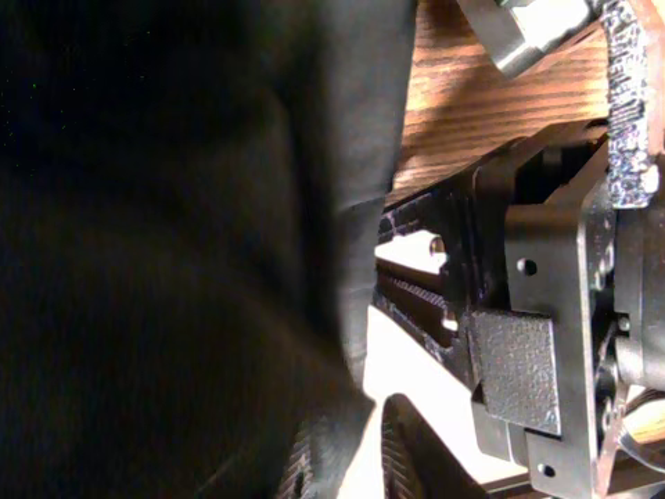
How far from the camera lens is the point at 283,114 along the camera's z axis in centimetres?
14.5

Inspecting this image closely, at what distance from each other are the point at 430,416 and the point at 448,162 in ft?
0.520

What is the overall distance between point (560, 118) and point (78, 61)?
6.28 inches

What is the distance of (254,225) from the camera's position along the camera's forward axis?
0.497 feet

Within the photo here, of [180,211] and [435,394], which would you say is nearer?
[180,211]

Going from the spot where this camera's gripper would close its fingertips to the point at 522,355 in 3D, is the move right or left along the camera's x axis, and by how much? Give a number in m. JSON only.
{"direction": "right", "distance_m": 0.035}

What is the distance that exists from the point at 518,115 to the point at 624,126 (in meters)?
0.080

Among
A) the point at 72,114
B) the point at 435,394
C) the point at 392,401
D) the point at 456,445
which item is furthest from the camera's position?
the point at 456,445

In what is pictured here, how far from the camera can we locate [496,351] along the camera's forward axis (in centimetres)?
9.3

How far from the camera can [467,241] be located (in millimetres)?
114

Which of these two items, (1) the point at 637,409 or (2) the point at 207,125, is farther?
(1) the point at 637,409

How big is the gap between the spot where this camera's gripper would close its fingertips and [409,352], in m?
0.135

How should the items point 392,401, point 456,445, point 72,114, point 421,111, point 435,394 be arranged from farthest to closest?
1. point 456,445
2. point 435,394
3. point 421,111
4. point 72,114
5. point 392,401

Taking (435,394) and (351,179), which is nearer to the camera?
(351,179)

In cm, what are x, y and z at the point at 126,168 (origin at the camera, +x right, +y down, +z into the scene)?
(-6.3, -2.5, 13.9)

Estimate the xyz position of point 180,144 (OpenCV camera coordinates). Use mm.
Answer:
(-46, -32, 140)

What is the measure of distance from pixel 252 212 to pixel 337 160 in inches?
1.30

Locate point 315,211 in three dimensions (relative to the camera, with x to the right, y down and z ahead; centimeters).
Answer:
(-0.6, -1.3, 16.0)

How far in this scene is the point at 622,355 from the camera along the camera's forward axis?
0.095 meters

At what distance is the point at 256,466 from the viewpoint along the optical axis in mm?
62

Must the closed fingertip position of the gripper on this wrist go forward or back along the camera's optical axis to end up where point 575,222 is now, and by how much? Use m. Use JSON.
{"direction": "back", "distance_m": 0.023}

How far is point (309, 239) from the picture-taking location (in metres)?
0.164

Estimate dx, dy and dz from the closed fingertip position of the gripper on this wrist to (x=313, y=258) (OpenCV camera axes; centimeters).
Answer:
(-1.0, -3.1, 7.1)

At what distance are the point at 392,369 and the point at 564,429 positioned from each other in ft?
0.489

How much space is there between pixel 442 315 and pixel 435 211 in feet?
0.128

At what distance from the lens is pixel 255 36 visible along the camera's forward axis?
5.20 inches

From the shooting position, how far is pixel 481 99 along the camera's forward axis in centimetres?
15.5
